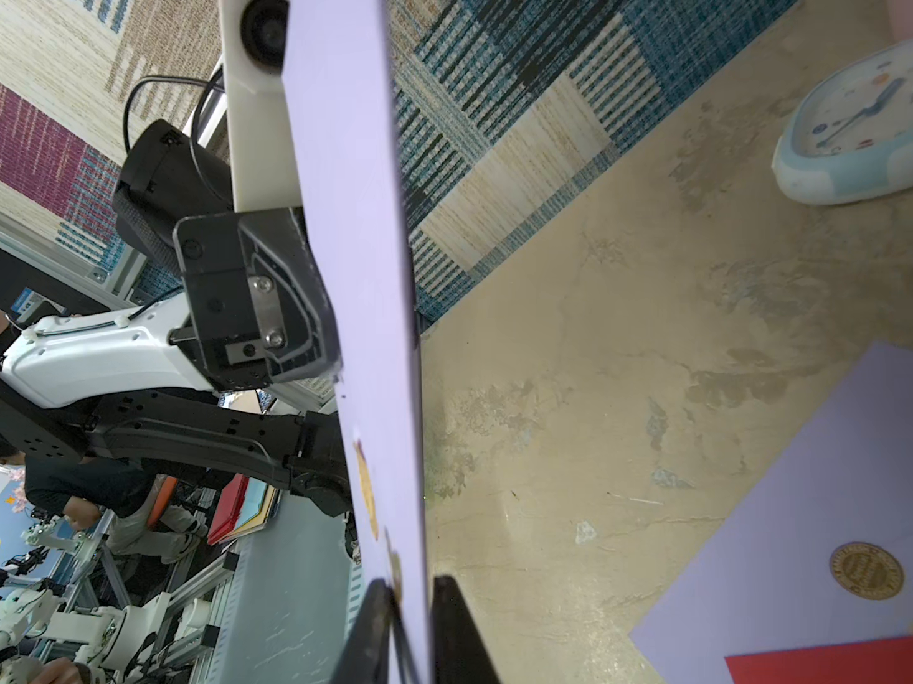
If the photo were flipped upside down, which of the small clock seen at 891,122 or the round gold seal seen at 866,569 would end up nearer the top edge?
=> the round gold seal
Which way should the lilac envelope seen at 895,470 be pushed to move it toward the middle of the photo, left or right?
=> left
